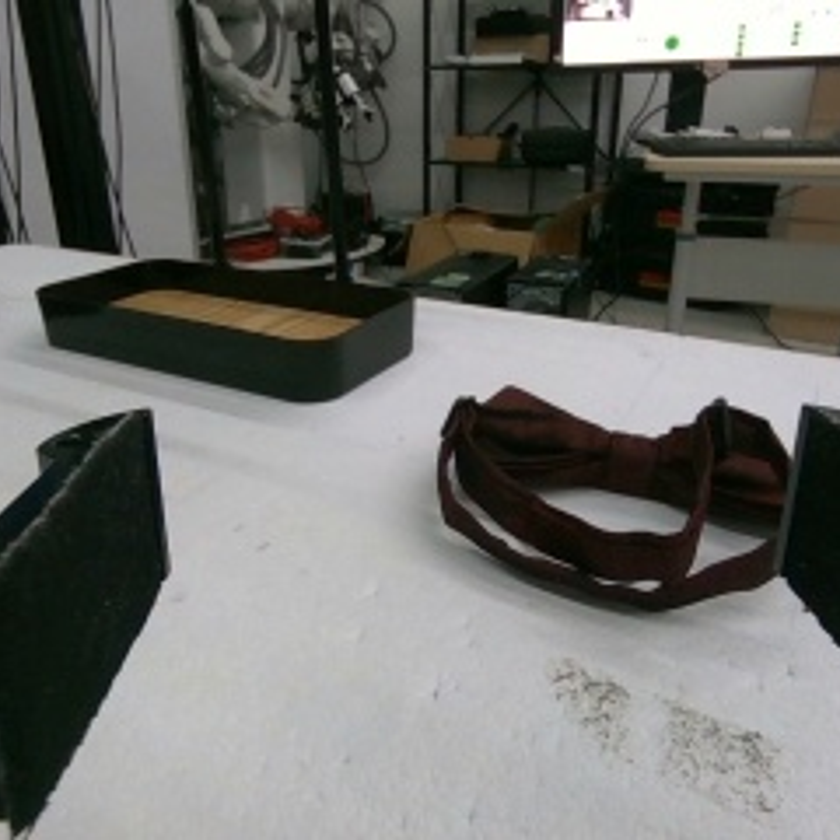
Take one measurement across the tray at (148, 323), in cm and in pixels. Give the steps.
Real span ≈ 20.1 cm
Edge pixels: (45, 316), (411, 343)
Apparent span = √((411 − 45)² + (343 − 316)²) = 367 px
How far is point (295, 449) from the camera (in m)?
0.303
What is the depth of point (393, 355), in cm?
38.3
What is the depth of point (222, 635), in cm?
20.2
